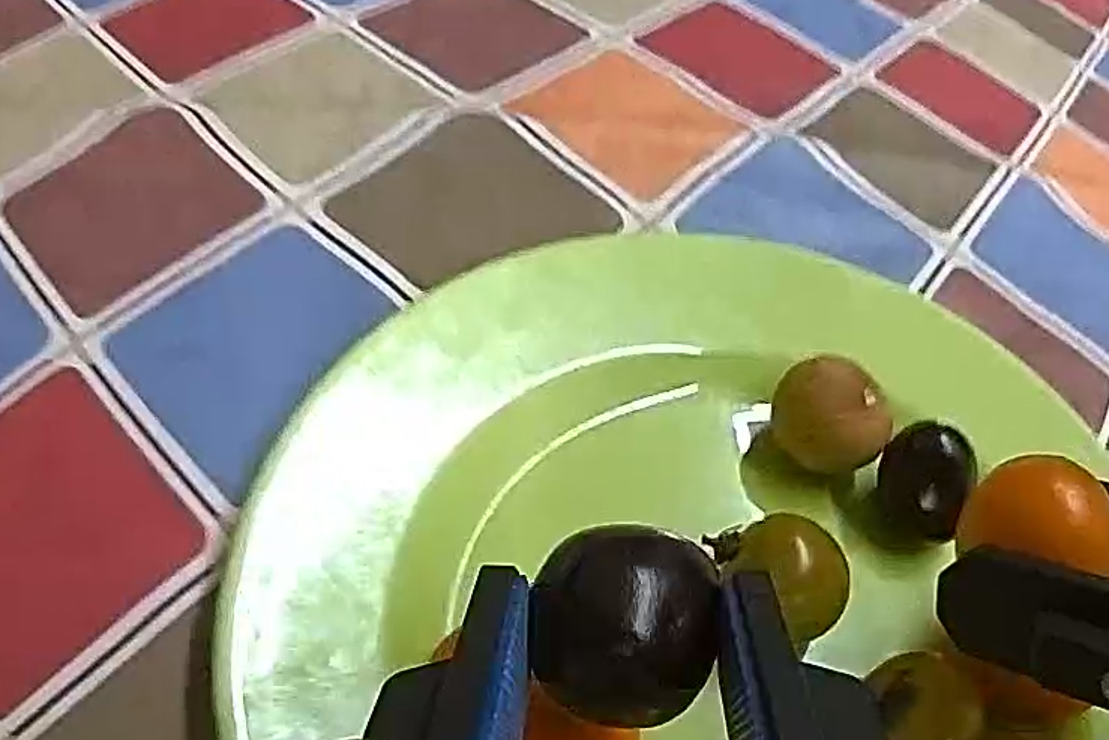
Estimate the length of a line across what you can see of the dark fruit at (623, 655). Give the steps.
Physical size ~ 2.6 cm
Opposite edges: (623, 526), (623, 727)
Size in pixels = 727 - 526 = 201 px
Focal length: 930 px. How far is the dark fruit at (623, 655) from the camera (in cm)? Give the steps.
Depth = focal length * physical size / size in pixels = 930 * 2.6 / 201 = 12.0 cm
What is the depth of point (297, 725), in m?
0.148
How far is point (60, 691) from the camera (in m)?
0.155
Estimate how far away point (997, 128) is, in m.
0.366
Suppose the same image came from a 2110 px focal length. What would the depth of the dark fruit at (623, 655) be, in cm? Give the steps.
Depth = focal length * physical size / size in pixels = 2110 * 2.6 / 201 = 27.3 cm
